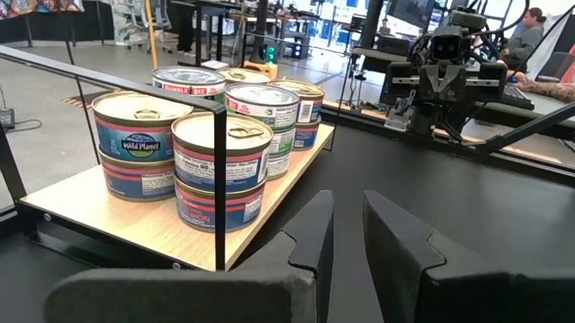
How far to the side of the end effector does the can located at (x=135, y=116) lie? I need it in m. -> 0.166 m left.
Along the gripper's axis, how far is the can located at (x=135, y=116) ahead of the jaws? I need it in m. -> 0.170 m.
